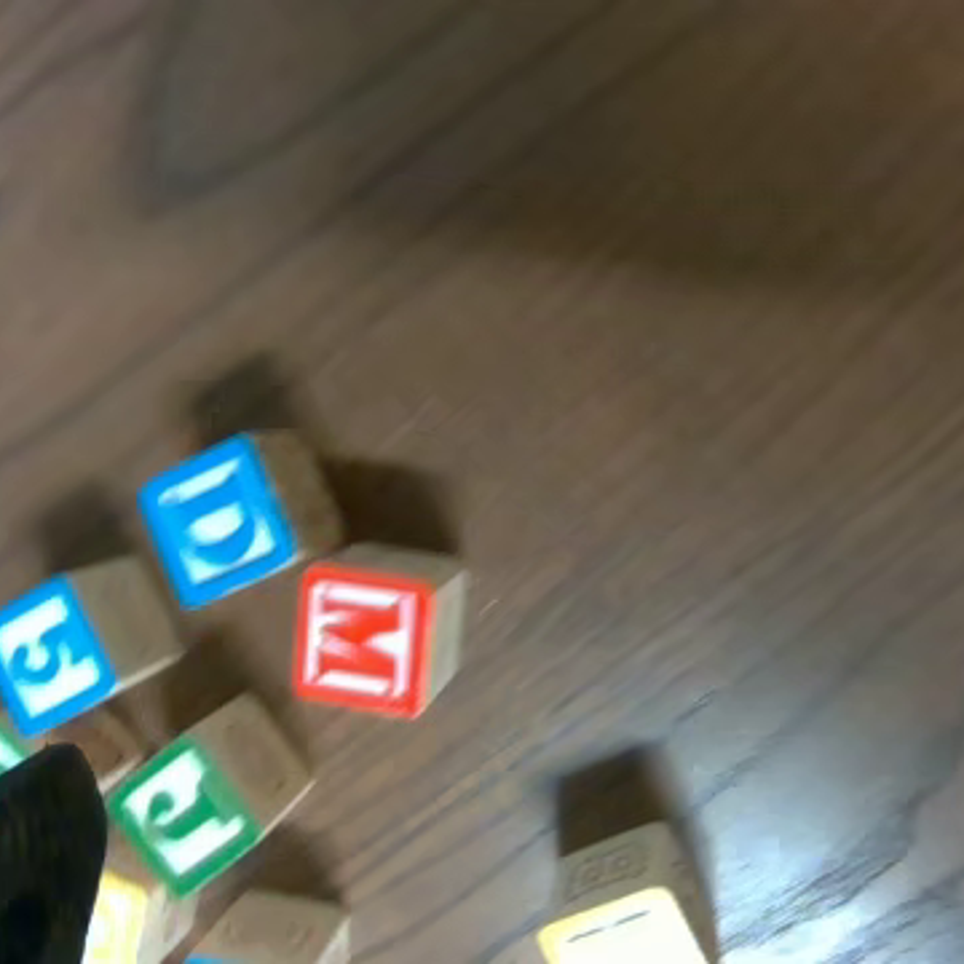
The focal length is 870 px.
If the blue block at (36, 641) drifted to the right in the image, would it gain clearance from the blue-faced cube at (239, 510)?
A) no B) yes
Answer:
A
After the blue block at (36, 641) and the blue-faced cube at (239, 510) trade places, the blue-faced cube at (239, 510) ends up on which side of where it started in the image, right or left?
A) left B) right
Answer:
A
